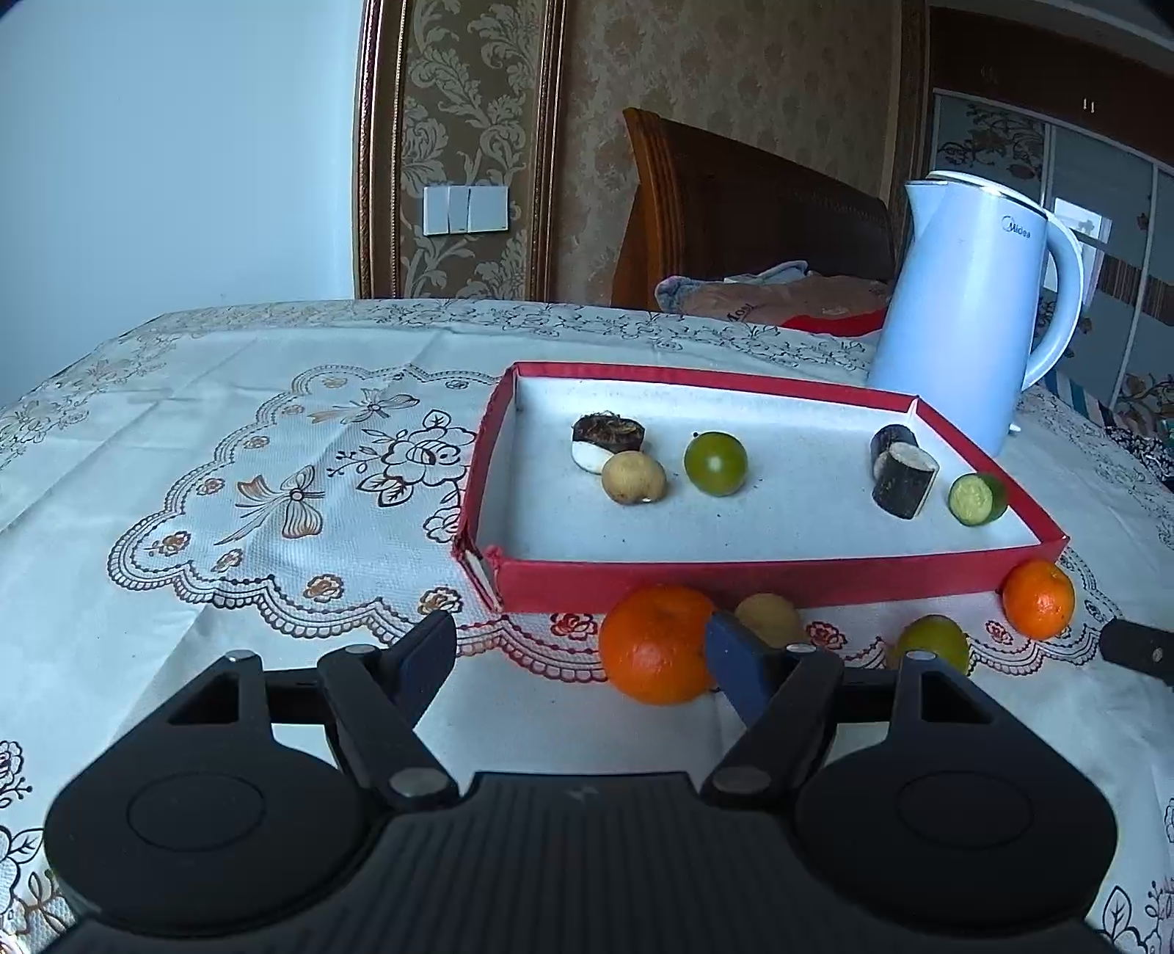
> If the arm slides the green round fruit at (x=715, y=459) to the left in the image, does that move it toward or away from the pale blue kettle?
Away from.
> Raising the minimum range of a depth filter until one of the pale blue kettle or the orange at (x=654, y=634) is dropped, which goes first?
The orange.
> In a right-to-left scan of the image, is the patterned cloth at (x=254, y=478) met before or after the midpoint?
After.
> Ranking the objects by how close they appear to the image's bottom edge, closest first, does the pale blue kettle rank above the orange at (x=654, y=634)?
No.
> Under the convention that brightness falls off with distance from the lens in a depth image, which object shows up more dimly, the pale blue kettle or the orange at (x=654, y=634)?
The pale blue kettle.
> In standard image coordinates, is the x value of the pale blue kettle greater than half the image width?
Yes.
